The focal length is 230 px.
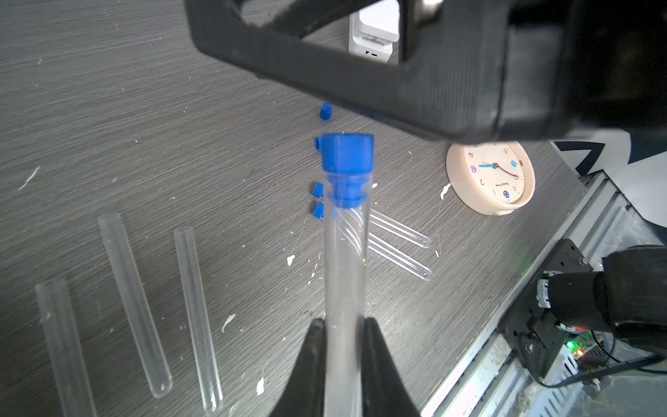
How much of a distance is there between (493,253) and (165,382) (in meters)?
0.39

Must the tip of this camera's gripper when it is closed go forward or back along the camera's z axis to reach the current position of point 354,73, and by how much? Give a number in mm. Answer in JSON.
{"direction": "back", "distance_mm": 43}

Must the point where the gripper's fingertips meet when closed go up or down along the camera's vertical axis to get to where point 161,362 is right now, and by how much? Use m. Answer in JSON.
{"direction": "down", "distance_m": 0.074}

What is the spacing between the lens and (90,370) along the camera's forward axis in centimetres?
18.1

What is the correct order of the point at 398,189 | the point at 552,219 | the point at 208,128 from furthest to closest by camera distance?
the point at 552,219
the point at 398,189
the point at 208,128

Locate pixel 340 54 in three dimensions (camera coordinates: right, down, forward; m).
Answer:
(0.001, -0.031, 0.053)

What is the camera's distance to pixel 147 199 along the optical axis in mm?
229

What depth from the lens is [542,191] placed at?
39.6 centimetres

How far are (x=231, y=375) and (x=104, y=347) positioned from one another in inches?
3.99

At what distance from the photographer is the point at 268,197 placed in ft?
0.86

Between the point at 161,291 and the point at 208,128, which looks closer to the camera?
the point at 161,291

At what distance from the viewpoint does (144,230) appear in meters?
0.22

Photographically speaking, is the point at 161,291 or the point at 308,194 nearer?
the point at 161,291

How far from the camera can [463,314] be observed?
28.4 centimetres

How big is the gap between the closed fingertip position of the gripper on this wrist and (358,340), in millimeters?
11

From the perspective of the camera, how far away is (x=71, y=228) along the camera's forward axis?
0.672ft

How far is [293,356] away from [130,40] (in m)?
0.38

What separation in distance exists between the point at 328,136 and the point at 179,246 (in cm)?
22.0

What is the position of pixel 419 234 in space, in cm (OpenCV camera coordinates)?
(10.4, 3.8, 29.6)

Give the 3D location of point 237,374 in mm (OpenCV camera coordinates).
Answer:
(-88, 142, 205)

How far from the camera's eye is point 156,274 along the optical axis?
21.2 centimetres

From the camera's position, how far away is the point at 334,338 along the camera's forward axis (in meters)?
0.09

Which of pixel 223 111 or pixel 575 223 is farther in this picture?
pixel 575 223

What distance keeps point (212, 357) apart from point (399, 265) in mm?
207

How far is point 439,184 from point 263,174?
0.802 feet

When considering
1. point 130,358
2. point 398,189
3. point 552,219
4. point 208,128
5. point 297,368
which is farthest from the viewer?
point 552,219

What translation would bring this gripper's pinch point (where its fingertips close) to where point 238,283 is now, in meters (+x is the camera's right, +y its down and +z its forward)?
(-0.096, 0.024, 0.133)
